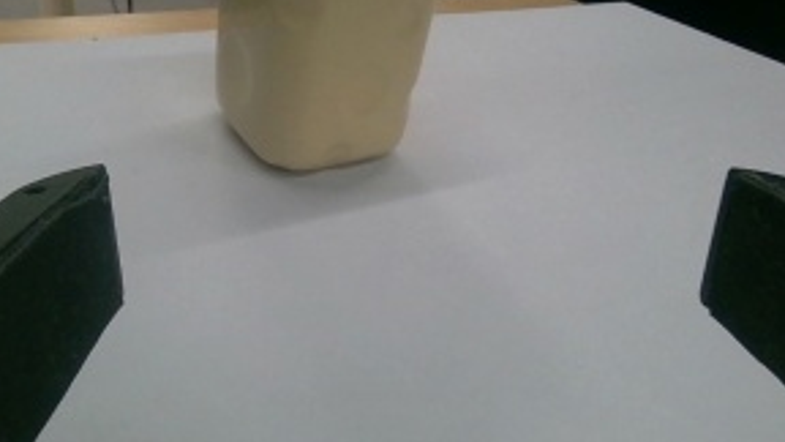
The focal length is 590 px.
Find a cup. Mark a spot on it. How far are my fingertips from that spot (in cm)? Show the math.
Where the fingertips would meet: pixel (402, 213), depth ≈ 11.2 cm
Cup: pixel (328, 31), depth ≈ 24.3 cm
Forward = object depth - fingertip depth = 24.3 - 11.2 = 13.1 cm
Right of the fingertips ≈ -1.8 cm
Down from the fingertips ≈ -6.7 cm
Straight-line distance = sqrt(forward^2 + right^2 + down^2) = sqrt(13.1^2 + (-1.8)^2 + (-6.7)^2) = 14.8 cm
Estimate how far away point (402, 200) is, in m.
0.285
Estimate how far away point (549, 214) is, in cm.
29.3
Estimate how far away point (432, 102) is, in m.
0.385
